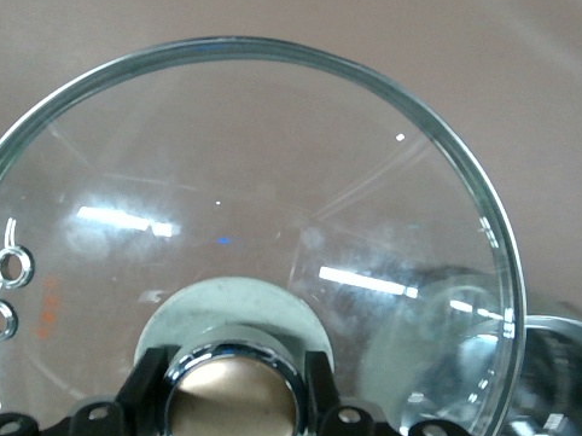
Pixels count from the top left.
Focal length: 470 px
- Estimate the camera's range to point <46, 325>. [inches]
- 7.4 inches.
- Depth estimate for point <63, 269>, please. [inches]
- 7.3 inches.
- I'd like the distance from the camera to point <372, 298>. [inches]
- 8.2 inches.
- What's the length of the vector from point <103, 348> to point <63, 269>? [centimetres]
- 3.7 centimetres.
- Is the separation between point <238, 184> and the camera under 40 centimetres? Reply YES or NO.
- YES.
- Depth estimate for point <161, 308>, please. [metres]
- 0.150 metres.
